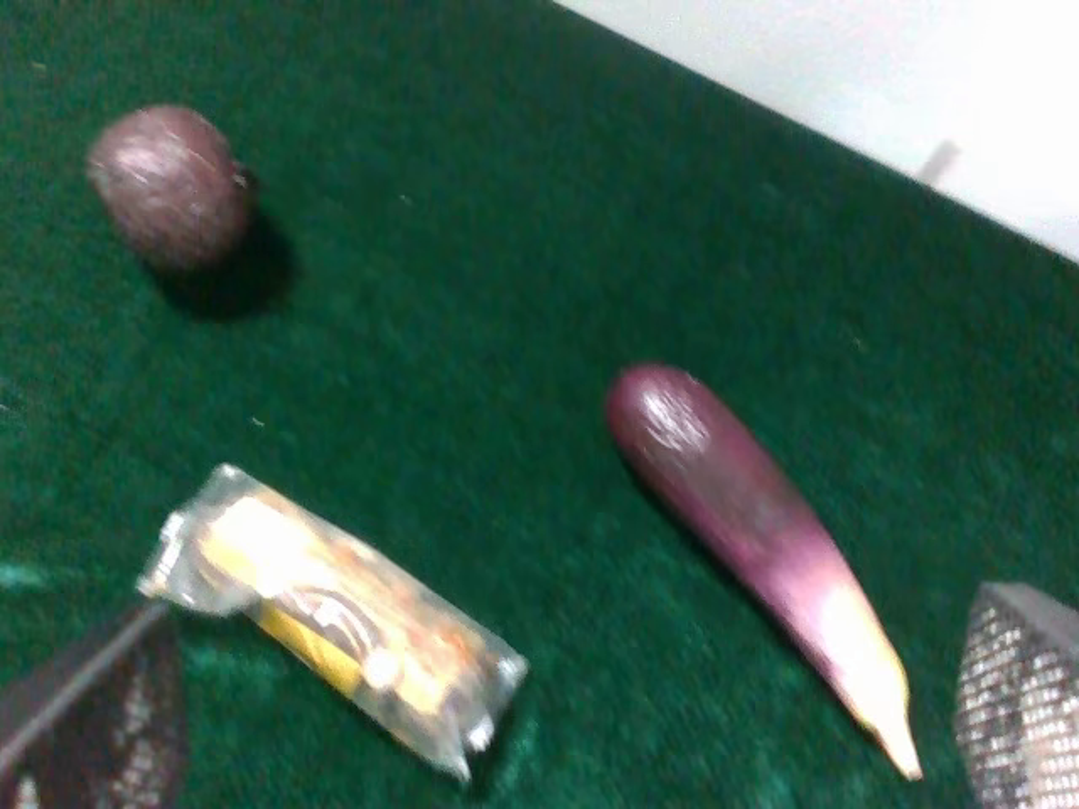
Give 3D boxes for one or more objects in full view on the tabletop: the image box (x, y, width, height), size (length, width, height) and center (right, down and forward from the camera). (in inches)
- wrapped snack bar: [138, 465, 390, 317], [5.3, 2.0, 1.3], [-2.8, 2.9, 14.2] in
- dark purple round fruit: [88, 106, 167, 165], [2.0, 1.9, 2.4], [-5.4, -2.9, 15.7] in
- purple eggplant: [607, 364, 315, 416], [6.9, 1.4, 1.7], [3.4, 2.3, 15.1] in

